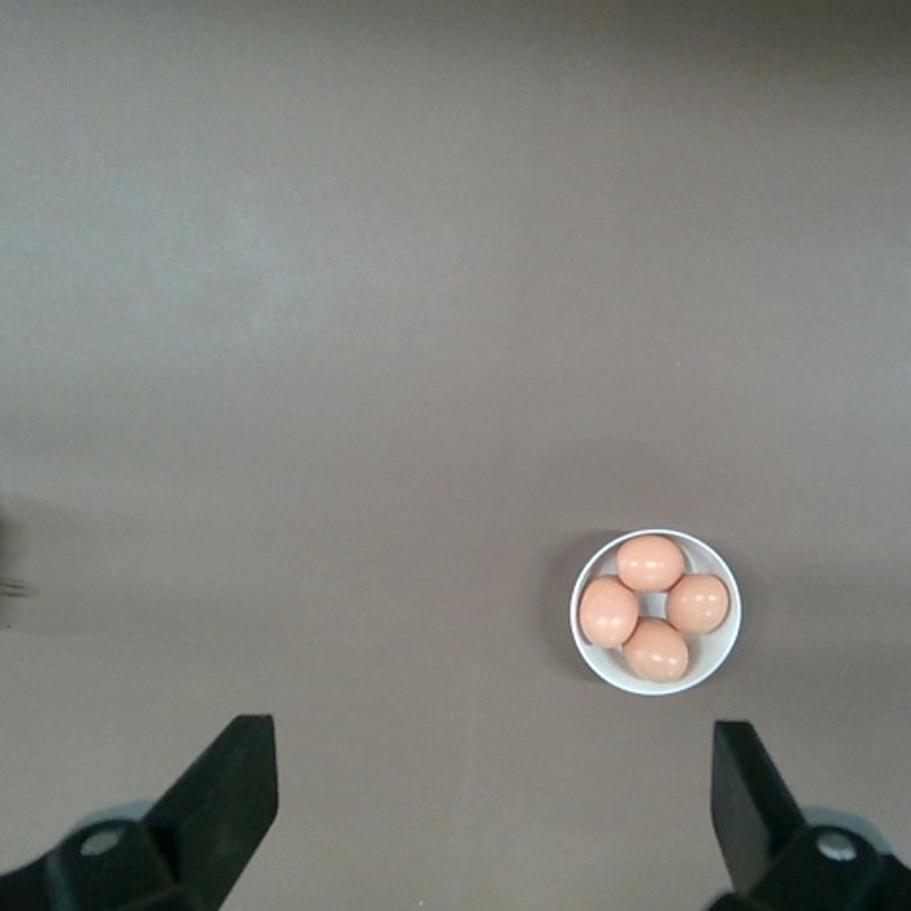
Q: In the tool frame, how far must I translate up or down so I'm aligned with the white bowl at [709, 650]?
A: It's 114 mm down in the gripper's frame.
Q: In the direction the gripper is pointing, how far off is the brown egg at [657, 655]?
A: 331 mm or so.
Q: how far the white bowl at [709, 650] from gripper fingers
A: About 395 mm.
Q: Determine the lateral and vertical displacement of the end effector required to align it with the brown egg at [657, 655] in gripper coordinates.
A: Move 87 mm right and 108 mm down.
